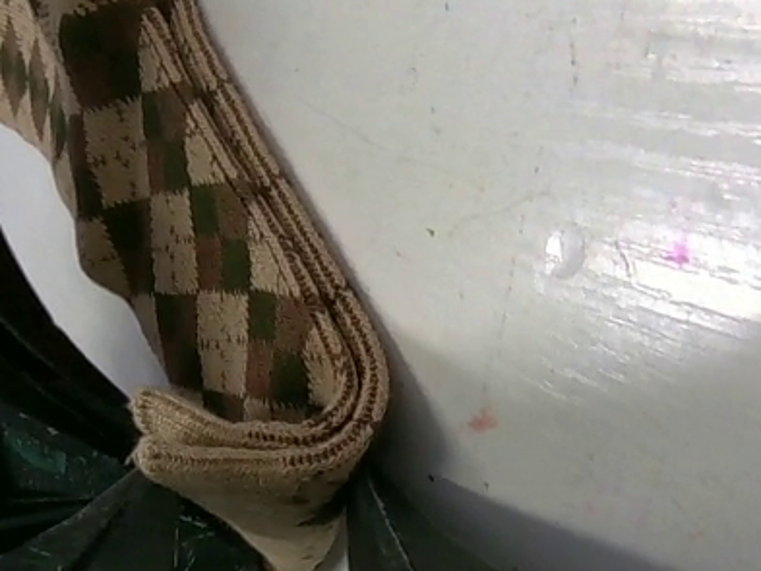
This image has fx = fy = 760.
Depth-wise, along the approach, the tan argyle sock lies in front of the fingers by 3.3 in.
The lateral correction needed for the tan argyle sock is to the left.
